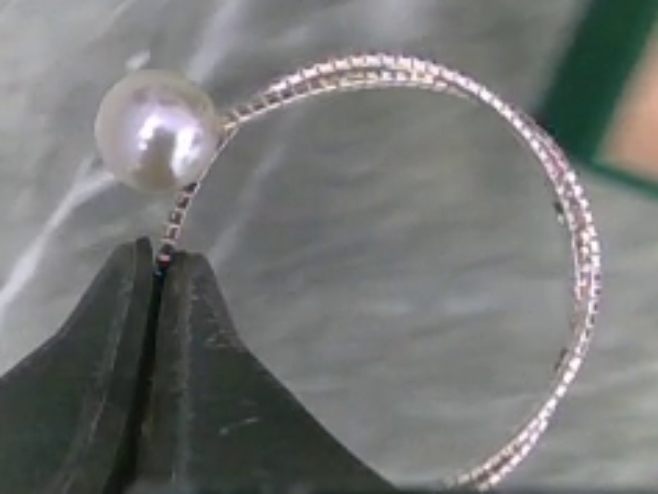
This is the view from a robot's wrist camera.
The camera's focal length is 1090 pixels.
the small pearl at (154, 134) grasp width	1.5 cm
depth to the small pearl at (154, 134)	13.0 cm
